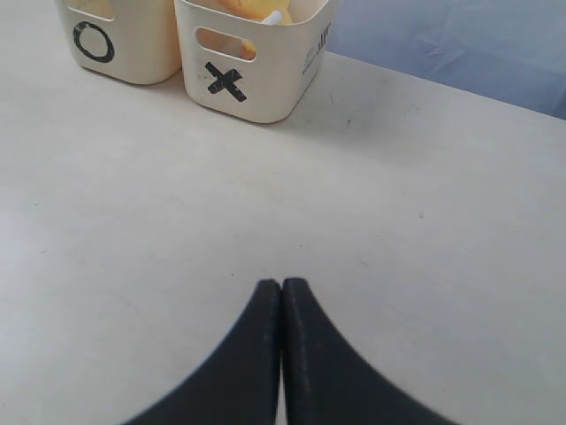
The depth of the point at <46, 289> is 38.4 cm.
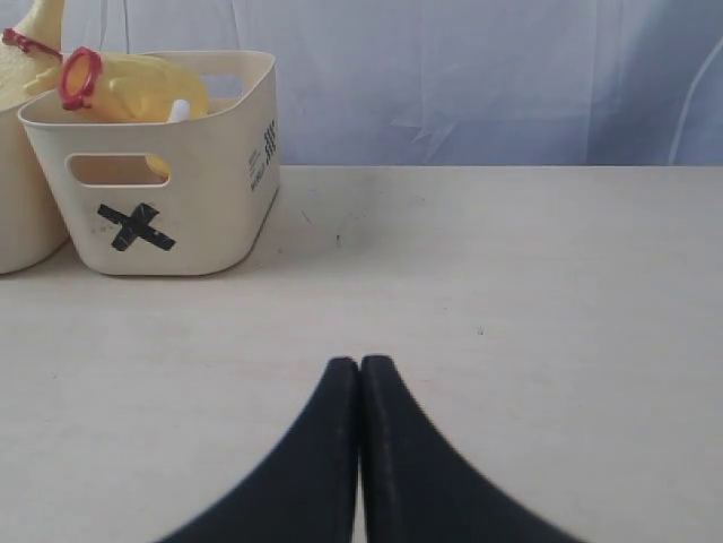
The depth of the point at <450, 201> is 59.2 cm.
